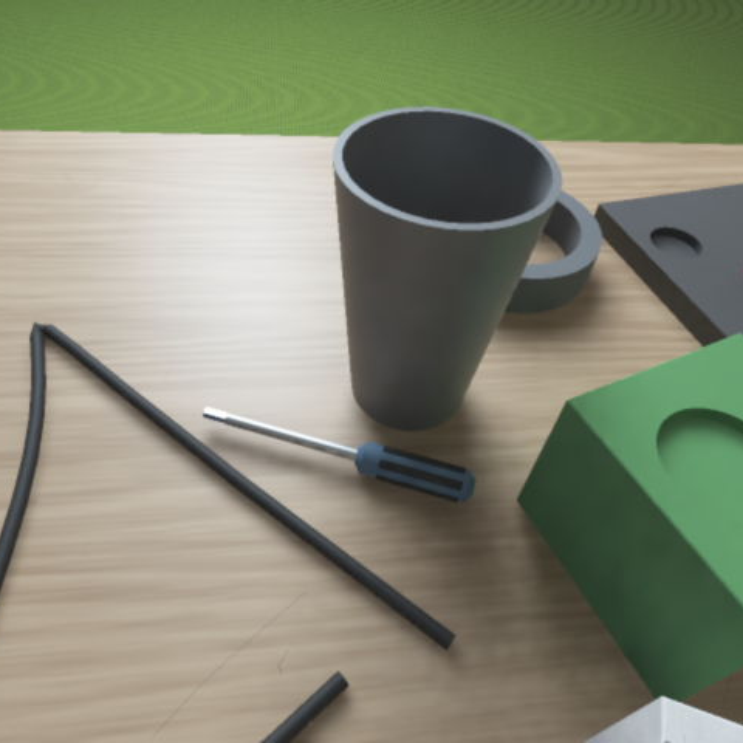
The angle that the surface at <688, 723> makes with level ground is 0°.
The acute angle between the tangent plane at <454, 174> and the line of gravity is 6°.
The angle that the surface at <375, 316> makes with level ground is 84°.
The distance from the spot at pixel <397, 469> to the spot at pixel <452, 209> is 10.7 cm.
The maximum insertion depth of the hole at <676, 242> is 0.6 cm.
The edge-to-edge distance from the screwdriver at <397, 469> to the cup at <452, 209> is 1.5 cm.
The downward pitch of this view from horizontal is 49°.
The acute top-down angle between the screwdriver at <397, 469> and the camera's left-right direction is 16°.
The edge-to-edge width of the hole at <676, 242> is 3.0 cm.
